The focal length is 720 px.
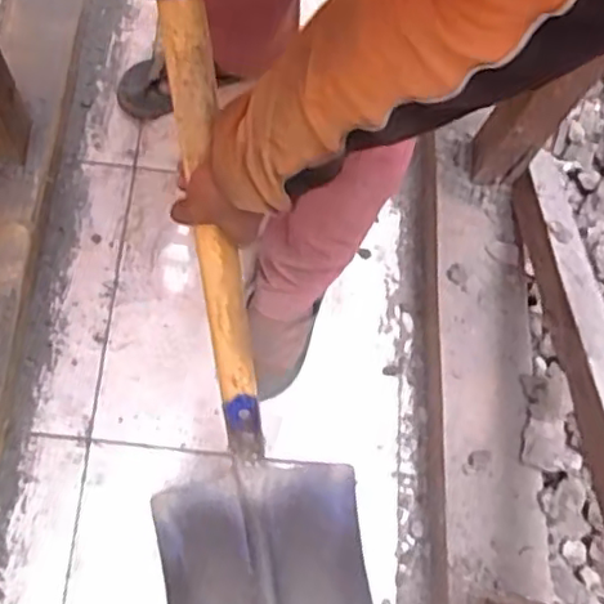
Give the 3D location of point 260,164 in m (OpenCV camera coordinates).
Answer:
(-0.030, -0.097, 0.497)

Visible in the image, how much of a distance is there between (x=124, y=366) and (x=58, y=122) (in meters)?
0.37

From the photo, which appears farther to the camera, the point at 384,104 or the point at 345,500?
the point at 345,500

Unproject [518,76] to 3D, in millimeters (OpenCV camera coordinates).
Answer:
(110, -118, 381)

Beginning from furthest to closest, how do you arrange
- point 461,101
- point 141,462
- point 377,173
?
point 141,462
point 377,173
point 461,101

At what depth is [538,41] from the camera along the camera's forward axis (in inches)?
14.18

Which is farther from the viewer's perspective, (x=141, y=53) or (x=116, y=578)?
(x=141, y=53)

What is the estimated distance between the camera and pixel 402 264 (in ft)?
3.54

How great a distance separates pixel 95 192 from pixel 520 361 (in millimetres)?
637

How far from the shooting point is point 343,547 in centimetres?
86.8

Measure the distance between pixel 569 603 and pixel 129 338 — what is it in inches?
24.71

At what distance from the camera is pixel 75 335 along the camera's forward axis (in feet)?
3.23

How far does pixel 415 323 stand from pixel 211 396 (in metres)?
0.30

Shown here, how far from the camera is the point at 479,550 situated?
882 millimetres

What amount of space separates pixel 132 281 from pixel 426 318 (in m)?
0.42

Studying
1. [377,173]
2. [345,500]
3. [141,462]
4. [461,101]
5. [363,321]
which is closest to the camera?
[461,101]

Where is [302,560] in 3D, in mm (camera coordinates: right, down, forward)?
(-5, 298, 870)

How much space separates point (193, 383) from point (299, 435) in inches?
6.24

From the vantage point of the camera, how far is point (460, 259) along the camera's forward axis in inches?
39.04

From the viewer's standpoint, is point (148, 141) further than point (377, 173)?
Yes

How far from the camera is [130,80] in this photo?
1082 mm

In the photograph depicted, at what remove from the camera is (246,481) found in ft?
2.60

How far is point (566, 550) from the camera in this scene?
0.92 metres
